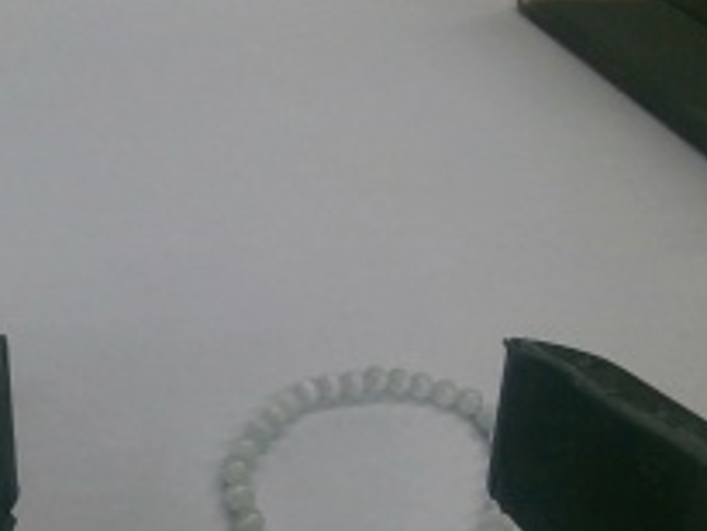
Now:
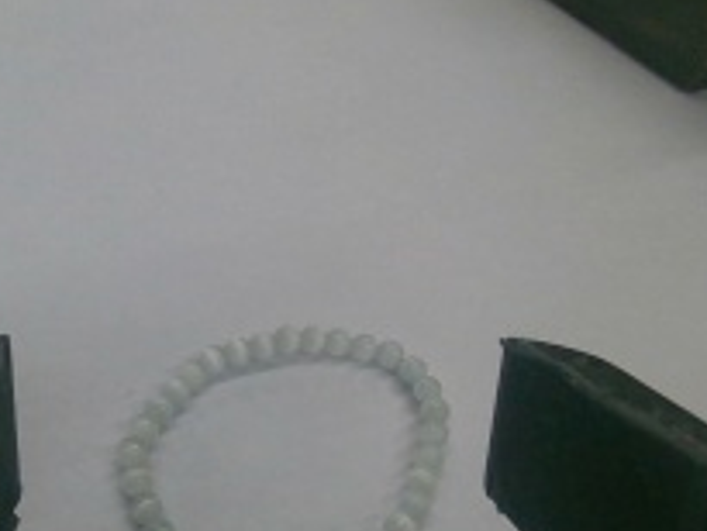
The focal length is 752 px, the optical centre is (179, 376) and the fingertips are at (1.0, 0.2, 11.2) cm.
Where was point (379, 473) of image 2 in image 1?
[459, 509]
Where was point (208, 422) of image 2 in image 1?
[303, 448]
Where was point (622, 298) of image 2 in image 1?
[681, 369]
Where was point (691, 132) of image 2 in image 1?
out of view
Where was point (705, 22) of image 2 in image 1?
out of view
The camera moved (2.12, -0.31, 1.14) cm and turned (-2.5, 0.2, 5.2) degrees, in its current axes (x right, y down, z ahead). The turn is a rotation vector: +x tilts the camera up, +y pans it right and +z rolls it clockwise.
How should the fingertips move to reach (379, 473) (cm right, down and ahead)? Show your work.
Same point in image 1: (459, 509)
Lens distortion: small
Corrected for the turn = (459, 509) rotated by (2.5, -0.2, -5.2) degrees = (464, 450)
Disparity in x = 464 − 379 = 85 px
Pixels from centre = 464 − 179 = 285 px
Depth = (focal length × move right − pixels from centre × move ahead) ÷ disparity = (752 × 2.12 − 285 × 1.14) ÷ 85 = (1594.24 − 324.9) ÷ 85 = 1269.34 ÷ 85 = 14.9 cm
Right of the camera = (x − centre x) × depth ÷ focal length = (379 − 179) × 14.9 ÷ 752 = 4.0 cm
Down from the camera = (y − centre y) × depth ÷ focal length = (473 − 376) × 14.9 ÷ 752 = 1.9 cm
Offset = (right, down, depth) − fingertips = (4.0, 1.9, 14.9) − (1.0, 0.2, 11.2) = (3.0, 1.7, 3.7) cm
Between the fingers? no
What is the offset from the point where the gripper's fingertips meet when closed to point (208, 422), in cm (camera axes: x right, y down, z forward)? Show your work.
Same point in image 1: (303, 448)
Lens distortion: small
Corrected for the turn = (303, 448) rotated by (2.5, -0.2, -5.2) degrees = (304, 404)
Disparity in x = 304 − 208 = 96 px
Pixels from centre = 304 − 179 = 125 px
Depth = (focal length × move right − pixels from centre × move ahead) ÷ disparity = (752 × 2.12 − 125 × 1.14) ÷ 96 = (1594.24 − 142.5) ÷ 96 = 1451.74 ÷ 96 = 15.1 cm
Right of the camera = (x − centre x) × depth ÷ focal length = (208 − 179) × 15.1 ÷ 752 = 0.6 cm
Down from the camera = (y − centre y) × depth ÷ focal length = (422 − 376) × 15.1 ÷ 752 = 0.9 cm
Offset = (right, down, depth) − fingertips = (0.6, 0.9, 15.1) − (1.0, 0.2, 11.2) = (-0.4, 0.7, 3.9) cm
Between the fingers? no
